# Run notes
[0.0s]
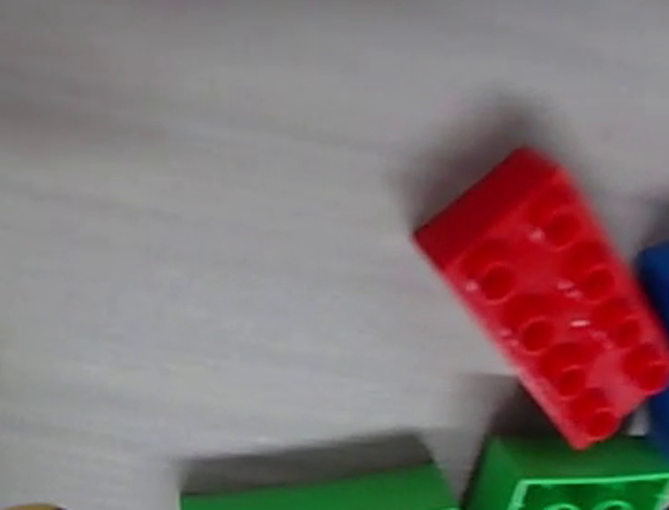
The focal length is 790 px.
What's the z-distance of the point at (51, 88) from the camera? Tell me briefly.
It's 5.4 inches away.
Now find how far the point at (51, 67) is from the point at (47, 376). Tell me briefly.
roughly 2.6 inches
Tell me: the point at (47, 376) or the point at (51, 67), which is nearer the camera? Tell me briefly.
The point at (51, 67).
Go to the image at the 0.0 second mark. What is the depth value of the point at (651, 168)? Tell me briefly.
6.7 inches.
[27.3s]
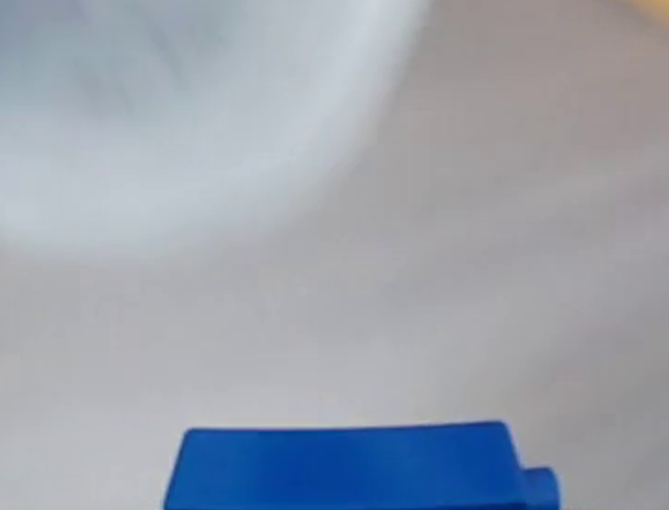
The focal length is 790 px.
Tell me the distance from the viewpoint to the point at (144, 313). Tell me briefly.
Close to 7.6 inches.
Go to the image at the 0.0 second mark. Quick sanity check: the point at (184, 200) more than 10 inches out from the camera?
No
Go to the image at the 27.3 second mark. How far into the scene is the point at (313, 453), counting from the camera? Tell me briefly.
It's about 3.3 inches away.
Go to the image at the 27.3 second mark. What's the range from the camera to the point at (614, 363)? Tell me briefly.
9.3 inches.
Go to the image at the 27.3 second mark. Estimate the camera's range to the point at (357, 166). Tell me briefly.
7.9 inches, roughly.
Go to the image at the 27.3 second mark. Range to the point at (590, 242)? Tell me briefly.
The camera is 8.9 inches from the point at (590, 242).
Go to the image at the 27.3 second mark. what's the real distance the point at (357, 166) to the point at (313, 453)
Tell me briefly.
roughly 5.0 inches
